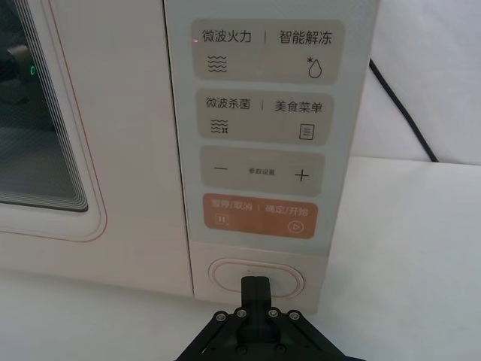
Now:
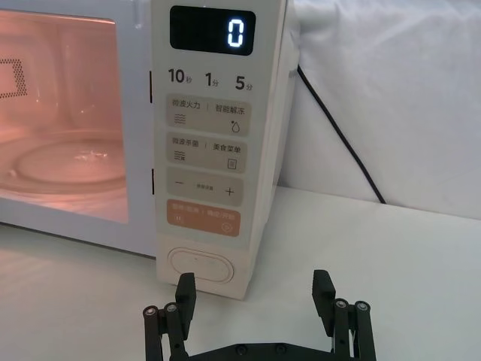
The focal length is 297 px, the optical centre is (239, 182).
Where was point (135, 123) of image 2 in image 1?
[143, 81]
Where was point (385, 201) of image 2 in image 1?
[437, 159]
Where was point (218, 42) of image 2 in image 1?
out of view
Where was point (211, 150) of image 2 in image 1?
[272, 113]
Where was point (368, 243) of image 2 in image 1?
[438, 214]
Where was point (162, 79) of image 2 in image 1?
out of view
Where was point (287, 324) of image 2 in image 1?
[376, 340]
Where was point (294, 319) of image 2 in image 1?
[383, 331]
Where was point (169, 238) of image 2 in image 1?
[209, 246]
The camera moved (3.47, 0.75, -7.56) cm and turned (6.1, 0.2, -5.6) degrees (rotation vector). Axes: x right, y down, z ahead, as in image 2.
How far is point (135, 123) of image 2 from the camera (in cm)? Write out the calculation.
Same point in image 1: (143, 81)
Lens distortion: small
Corrected for the turn = (143, 81) rotated by (-6.1, -0.2, 5.6) degrees = (153, 106)
Disparity in x = 153 - 135 = 18 px
Pixels from centre = 153 - 239 = -86 px
Depth = (focal length × move right - pixels from centre × move ahead) / disparity = (297 × 3.47 - (-86) × (-7.56)) / 18 = (1030.59 - 650.16) / 18 = 380.43 / 18 = 21.1 cm
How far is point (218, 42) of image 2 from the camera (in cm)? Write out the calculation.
Same point in image 1: out of view, so can't triangulate
Estimated depth ≈ 17.6 cm
